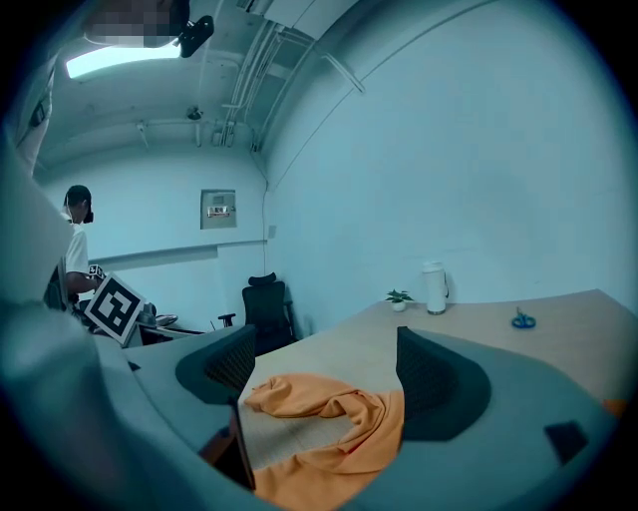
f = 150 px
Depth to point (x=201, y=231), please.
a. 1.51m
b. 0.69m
a. 1.51m
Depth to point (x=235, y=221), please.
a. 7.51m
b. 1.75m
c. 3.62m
b. 1.75m
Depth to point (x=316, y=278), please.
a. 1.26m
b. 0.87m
a. 1.26m
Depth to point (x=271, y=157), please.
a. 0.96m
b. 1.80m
b. 1.80m
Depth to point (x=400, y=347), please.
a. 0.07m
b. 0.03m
a. 0.07m
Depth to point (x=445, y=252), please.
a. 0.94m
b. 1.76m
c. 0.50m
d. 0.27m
c. 0.50m
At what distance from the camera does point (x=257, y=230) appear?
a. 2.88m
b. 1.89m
b. 1.89m
